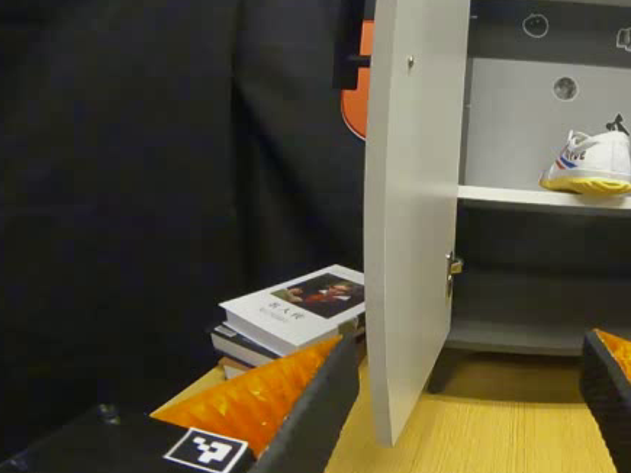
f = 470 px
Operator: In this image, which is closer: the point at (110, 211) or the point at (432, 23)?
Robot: The point at (432, 23) is closest.
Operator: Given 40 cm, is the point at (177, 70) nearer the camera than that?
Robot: No.
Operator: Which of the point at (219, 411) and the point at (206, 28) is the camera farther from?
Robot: It would be the point at (206, 28).
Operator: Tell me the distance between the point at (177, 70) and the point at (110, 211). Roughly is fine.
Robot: Roughly 32 cm.
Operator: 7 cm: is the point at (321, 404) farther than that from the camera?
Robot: Yes.
